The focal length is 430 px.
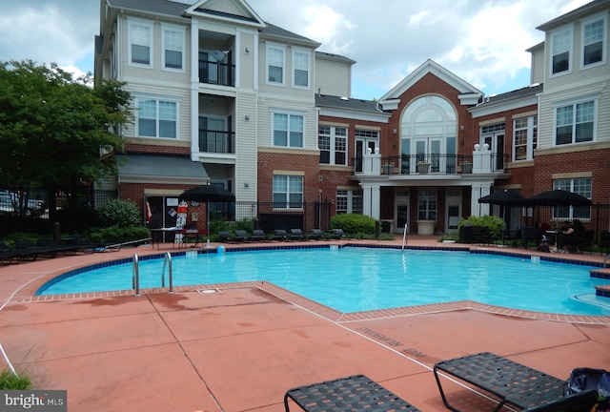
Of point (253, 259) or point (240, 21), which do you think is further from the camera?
point (240, 21)

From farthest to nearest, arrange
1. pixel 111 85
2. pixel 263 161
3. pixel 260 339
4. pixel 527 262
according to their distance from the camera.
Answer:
pixel 263 161 > pixel 111 85 > pixel 527 262 > pixel 260 339

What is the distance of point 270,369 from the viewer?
15.2 ft

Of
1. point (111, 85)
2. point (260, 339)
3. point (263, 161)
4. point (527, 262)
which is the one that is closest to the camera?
point (260, 339)

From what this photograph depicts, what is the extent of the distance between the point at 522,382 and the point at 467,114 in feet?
85.0

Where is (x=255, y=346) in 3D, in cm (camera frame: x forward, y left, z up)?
(538, 61, -176)

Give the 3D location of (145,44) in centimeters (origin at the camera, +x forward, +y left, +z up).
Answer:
(2141, 795, 804)

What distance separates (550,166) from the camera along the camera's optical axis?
2134 centimetres

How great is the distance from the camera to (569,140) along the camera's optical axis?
67.7 feet

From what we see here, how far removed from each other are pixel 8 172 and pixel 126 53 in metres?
7.77

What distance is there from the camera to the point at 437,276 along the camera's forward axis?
13.5m

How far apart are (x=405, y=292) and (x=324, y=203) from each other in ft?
48.8

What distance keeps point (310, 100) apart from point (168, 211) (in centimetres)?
1061

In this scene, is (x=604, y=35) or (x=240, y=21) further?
(x=240, y=21)

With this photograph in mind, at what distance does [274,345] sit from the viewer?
17.8ft

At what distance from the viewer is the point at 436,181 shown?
25750mm

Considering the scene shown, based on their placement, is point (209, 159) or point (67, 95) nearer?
point (67, 95)

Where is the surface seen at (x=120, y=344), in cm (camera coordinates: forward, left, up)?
(539, 231, -174)

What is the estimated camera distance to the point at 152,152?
21.6 metres

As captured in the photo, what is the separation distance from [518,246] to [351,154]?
11.8m

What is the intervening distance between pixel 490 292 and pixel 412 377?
767cm

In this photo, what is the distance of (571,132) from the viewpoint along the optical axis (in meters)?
20.6

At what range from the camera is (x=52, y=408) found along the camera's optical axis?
3.65m
